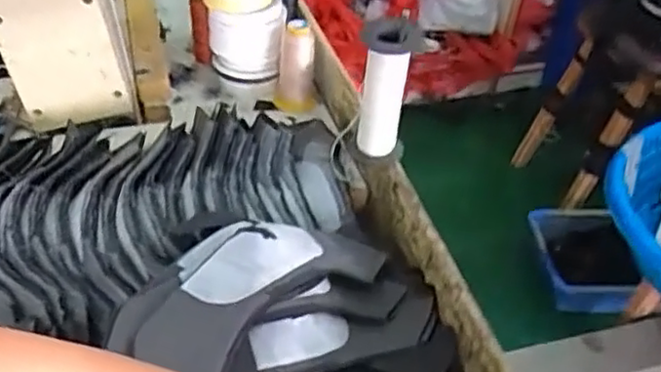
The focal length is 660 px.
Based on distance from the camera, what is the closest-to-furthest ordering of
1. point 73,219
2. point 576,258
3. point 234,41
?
point 73,219
point 234,41
point 576,258

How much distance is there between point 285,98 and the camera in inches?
38.25

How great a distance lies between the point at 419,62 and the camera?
2.309m

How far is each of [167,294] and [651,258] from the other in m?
0.885

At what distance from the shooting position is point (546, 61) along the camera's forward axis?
2.388m

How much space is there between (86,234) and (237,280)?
8.36 inches

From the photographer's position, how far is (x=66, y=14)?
75.5cm

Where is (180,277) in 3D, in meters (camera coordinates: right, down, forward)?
(-0.130, 0.080, 0.559)

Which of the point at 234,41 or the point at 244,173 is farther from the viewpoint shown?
the point at 234,41

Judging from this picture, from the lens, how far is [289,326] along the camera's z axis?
1.826 ft

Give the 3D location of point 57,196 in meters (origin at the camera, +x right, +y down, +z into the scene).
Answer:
(-0.293, 0.011, 0.684)

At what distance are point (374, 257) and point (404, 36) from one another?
0.223 meters

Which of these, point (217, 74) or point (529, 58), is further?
point (529, 58)

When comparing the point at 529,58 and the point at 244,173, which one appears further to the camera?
the point at 529,58

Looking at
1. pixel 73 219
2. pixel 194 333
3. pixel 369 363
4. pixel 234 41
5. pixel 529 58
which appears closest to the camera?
pixel 194 333

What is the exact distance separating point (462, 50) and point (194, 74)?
1532 mm

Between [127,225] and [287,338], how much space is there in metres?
0.230

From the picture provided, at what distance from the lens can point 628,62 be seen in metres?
1.893

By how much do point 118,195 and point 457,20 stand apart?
5.742 ft

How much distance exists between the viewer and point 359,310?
0.634 meters

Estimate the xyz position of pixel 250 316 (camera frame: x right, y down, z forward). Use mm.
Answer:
(-68, 109, 541)

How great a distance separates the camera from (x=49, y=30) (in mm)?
759

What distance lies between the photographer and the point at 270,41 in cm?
90.2
